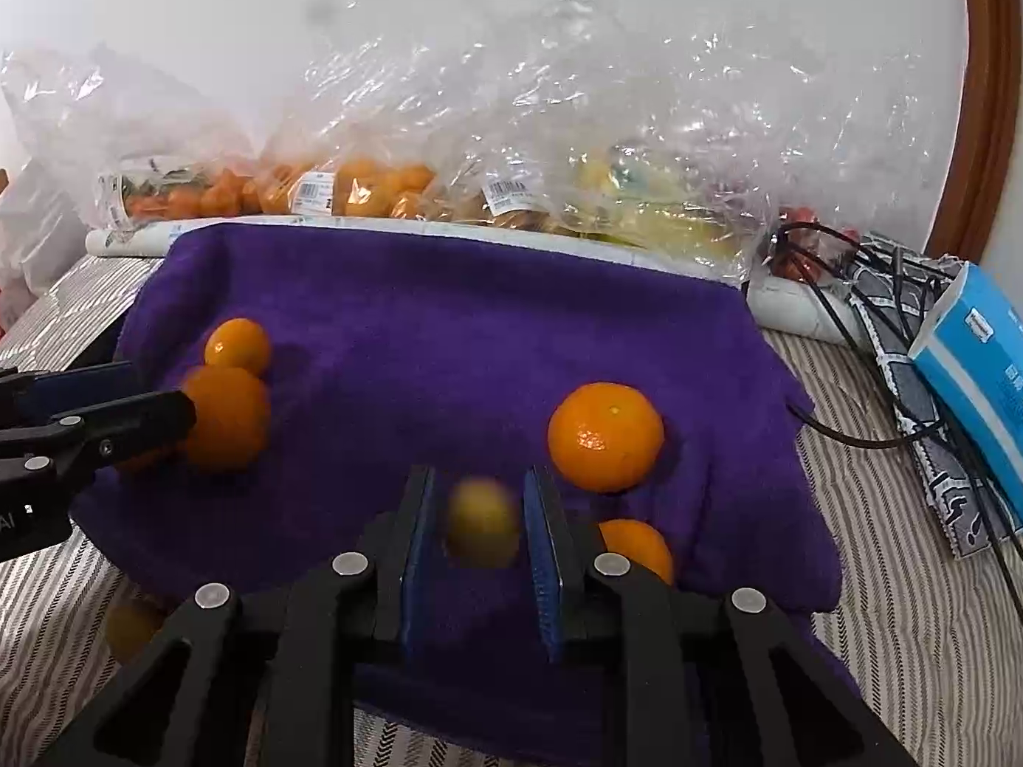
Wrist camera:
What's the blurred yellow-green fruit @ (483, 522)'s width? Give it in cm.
1.7cm
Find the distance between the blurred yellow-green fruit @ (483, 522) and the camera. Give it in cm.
10.3cm
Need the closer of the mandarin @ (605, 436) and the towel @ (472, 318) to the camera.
The mandarin
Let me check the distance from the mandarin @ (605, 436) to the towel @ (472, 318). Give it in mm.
112mm
